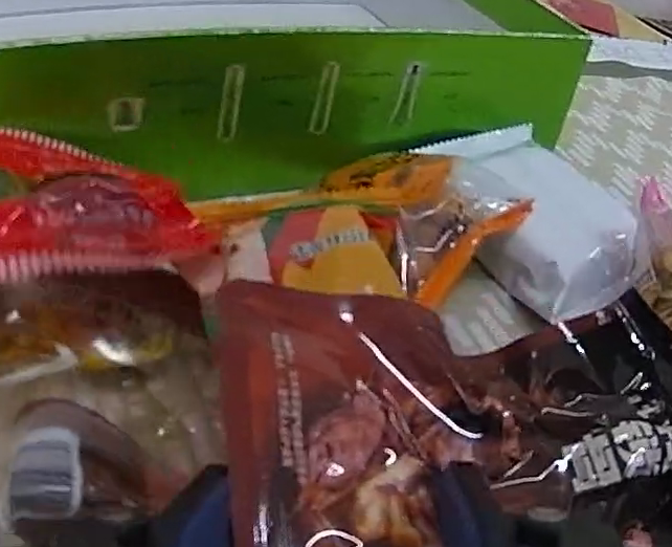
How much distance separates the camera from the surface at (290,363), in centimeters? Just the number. 16.8
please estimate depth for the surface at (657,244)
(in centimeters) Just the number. 23.2
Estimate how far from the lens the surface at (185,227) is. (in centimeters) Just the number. 20.4
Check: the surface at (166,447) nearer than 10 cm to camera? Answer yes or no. No
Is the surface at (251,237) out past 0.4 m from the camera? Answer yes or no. No
